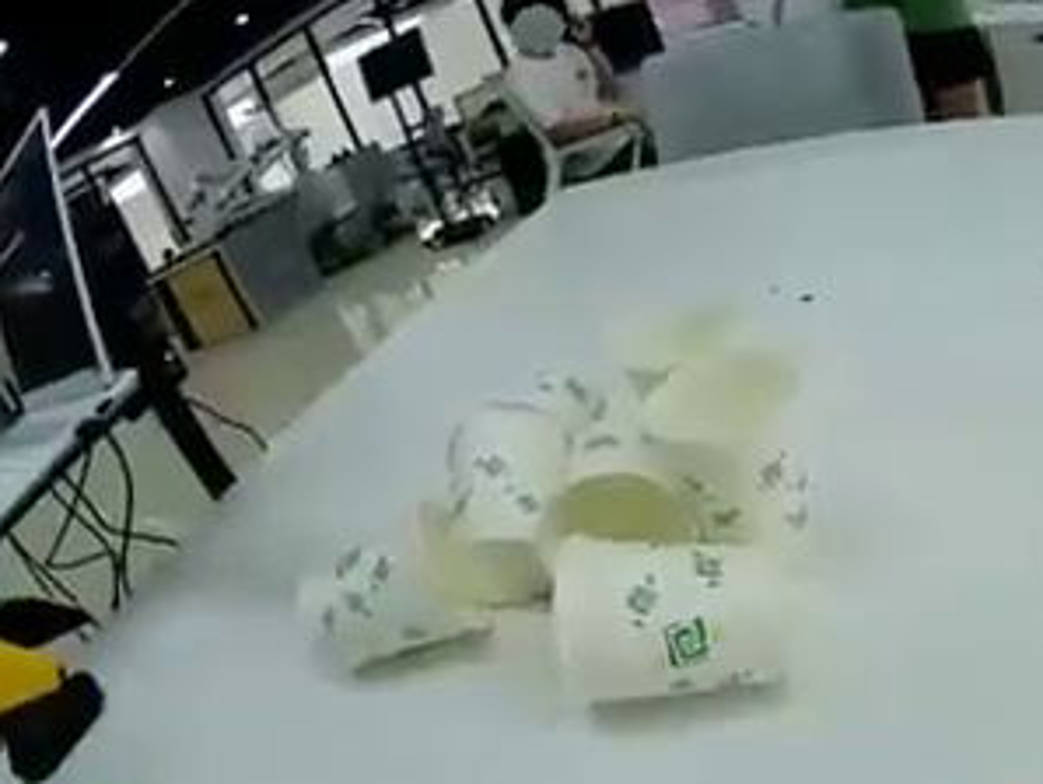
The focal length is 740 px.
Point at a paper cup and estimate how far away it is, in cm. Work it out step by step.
Position in the image: (652, 617)
Edges: (554, 621), (789, 621)
Apparent span = 789 - 554 = 235 px
Actual span ~ 8.7 cm
Distance = focal length * actual span / apparent span = 740 * 8.7 / 235 = 27.4 cm
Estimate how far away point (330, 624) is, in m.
0.354
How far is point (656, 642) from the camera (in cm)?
26.3
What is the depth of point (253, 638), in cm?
44.7
